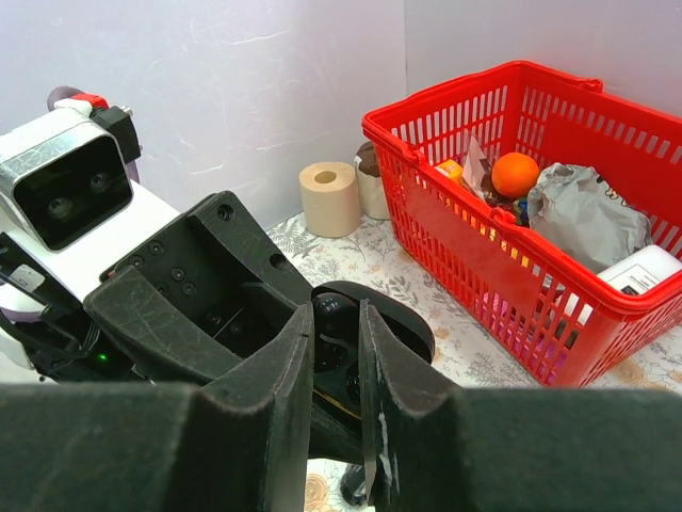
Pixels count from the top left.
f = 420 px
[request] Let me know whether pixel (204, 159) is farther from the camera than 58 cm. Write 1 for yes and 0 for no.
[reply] 1
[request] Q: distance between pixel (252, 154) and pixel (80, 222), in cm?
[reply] Just about 65.4 cm.
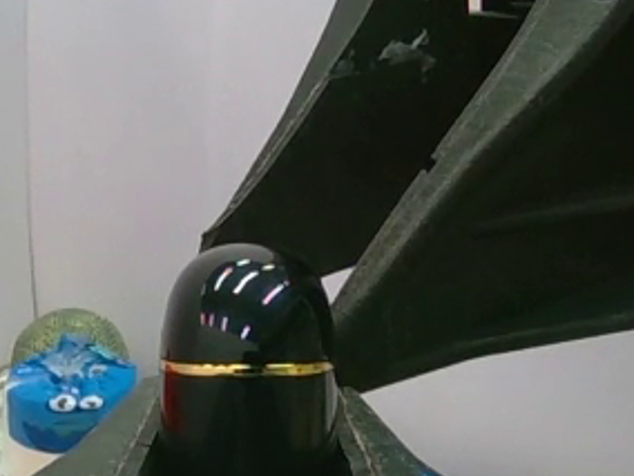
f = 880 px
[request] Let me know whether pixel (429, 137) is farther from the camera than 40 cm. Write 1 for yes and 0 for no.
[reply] 0
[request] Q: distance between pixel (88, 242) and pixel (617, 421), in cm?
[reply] Just about 58.8 cm.
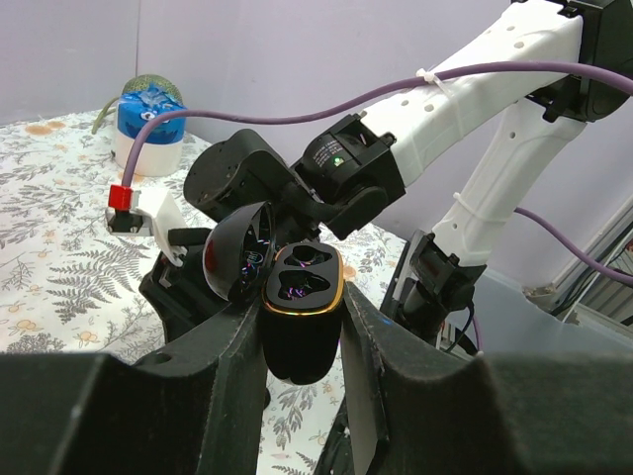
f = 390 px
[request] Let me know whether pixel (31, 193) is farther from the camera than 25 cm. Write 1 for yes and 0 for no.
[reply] 1
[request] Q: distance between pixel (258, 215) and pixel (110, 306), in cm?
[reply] Just about 38.6 cm.
